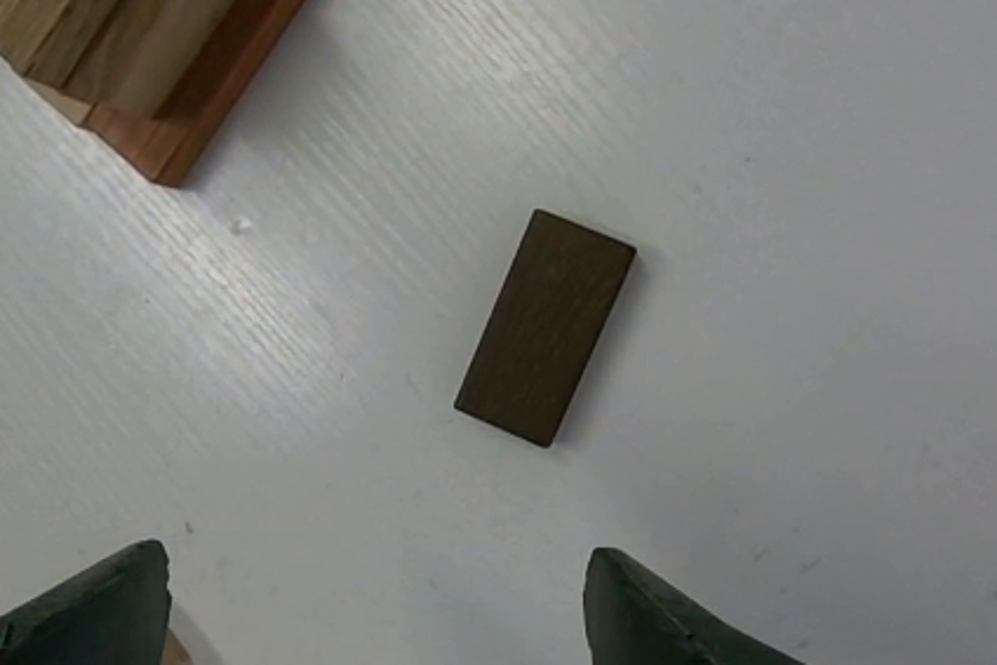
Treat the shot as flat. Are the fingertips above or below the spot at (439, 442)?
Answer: The fingertips appear below the spot at (439, 442) in the shot.
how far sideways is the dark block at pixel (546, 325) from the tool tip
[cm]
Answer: Looks like 4.3 cm right.
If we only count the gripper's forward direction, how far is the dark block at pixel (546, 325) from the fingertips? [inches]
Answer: Around 4.2 in forward.
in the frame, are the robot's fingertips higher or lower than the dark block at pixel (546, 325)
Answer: In the frame, the robot's fingertips appear lower than the dark block at pixel (546, 325).
